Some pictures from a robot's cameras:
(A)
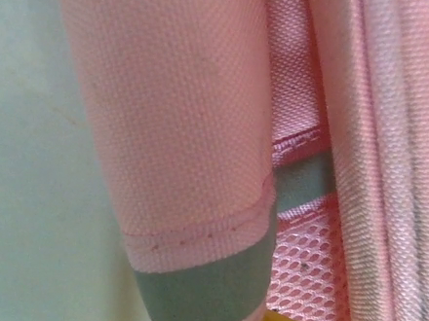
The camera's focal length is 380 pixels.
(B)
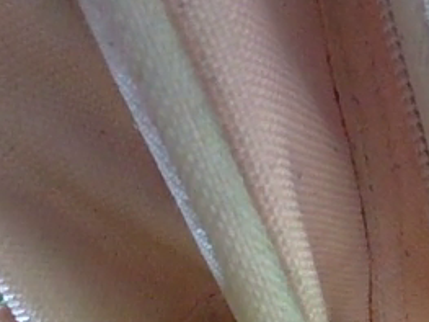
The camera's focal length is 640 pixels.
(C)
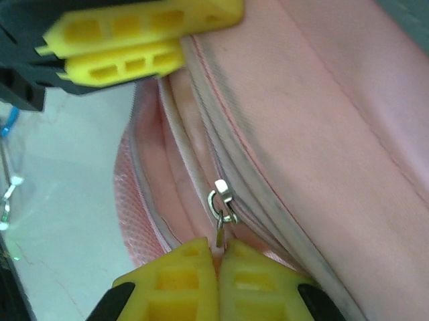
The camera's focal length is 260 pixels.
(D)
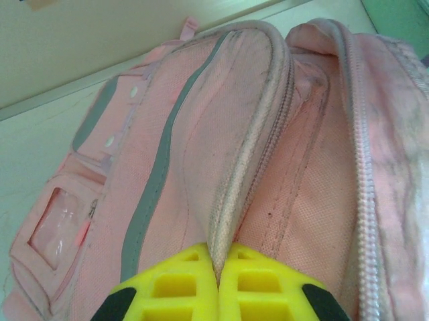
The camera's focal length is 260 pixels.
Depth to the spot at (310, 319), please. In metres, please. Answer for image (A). 0.103
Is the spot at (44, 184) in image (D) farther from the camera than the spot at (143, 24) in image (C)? Yes.
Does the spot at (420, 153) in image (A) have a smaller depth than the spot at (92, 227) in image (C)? Yes.
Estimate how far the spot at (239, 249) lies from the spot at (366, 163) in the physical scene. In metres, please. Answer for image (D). 0.051
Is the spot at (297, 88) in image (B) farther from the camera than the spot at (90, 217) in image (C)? No.
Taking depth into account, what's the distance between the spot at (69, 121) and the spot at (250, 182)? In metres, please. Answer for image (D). 0.412
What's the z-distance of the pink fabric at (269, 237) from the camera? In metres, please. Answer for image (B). 0.072
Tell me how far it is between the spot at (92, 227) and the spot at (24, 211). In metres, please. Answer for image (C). 0.122
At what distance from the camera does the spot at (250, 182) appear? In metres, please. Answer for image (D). 0.088
